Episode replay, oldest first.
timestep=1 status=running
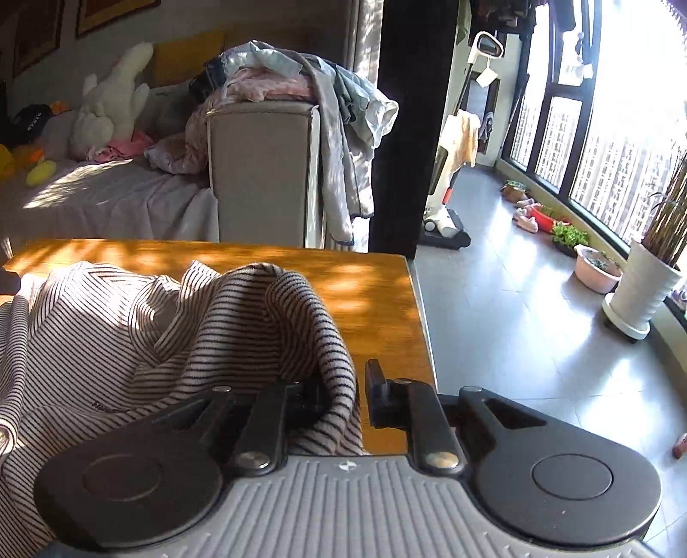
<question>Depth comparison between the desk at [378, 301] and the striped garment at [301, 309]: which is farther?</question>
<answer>desk</answer>
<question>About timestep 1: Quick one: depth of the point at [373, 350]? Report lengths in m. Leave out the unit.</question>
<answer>0.243</answer>
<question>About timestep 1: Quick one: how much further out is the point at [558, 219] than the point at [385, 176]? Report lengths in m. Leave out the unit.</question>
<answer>0.908</answer>
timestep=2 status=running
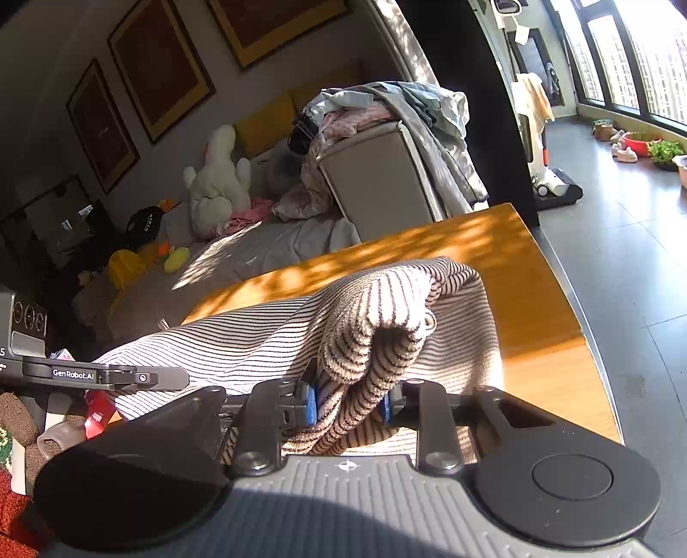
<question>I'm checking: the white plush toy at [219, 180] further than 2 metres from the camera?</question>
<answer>Nope.</answer>
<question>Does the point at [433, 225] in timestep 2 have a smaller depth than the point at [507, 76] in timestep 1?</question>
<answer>Yep.</answer>
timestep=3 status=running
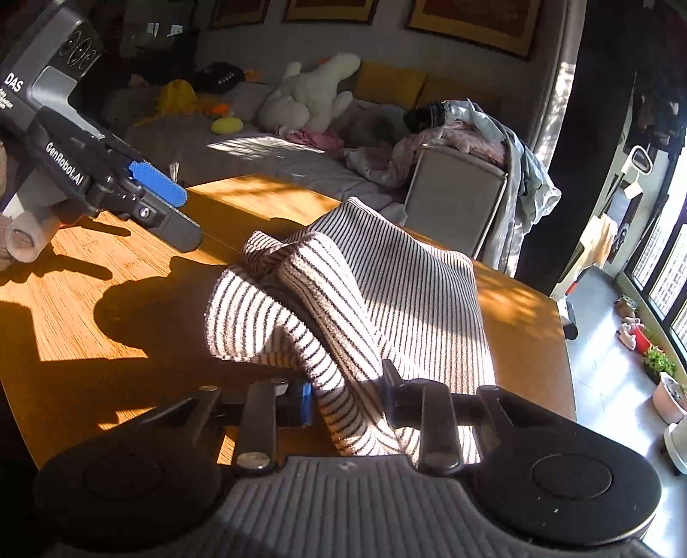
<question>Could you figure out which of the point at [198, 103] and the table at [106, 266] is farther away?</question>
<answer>point at [198, 103]</answer>
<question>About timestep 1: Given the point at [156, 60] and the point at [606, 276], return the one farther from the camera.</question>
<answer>point at [606, 276]</answer>
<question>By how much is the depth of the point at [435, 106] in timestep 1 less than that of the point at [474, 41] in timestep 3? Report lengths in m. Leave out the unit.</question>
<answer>0.173</answer>
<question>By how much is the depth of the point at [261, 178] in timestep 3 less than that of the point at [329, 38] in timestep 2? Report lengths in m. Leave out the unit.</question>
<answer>0.645</answer>
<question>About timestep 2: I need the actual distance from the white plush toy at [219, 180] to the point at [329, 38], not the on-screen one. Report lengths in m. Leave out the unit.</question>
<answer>0.924</answer>
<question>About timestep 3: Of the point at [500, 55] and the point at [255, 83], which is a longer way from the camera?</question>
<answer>point at [255, 83]</answer>
